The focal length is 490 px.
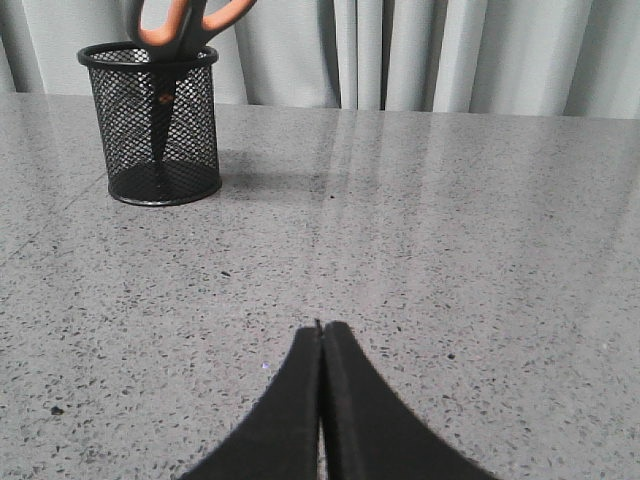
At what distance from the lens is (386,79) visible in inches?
23.47

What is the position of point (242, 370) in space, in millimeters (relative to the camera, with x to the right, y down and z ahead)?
(-34, 60, 208)

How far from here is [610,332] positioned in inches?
9.38

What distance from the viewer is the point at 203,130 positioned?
34.7 centimetres

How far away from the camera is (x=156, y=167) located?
33.2 centimetres

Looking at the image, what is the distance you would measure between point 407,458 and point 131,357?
178 mm

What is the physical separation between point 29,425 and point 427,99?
55.0 cm

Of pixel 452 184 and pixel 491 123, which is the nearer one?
pixel 452 184

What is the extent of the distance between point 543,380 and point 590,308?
0.220ft

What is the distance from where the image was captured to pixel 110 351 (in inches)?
8.49

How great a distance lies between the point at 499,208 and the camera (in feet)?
1.17

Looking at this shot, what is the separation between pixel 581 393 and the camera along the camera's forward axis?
203 mm

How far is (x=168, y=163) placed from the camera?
0.34 metres

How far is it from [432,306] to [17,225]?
259mm

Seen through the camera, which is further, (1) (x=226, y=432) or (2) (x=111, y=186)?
(2) (x=111, y=186)

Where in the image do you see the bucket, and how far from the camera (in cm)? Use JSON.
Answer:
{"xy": [155, 124], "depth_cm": 31.9}

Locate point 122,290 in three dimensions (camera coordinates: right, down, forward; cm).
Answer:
(-10.4, 3.1, 25.5)

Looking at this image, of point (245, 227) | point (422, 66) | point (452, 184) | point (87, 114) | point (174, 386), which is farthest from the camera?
point (422, 66)
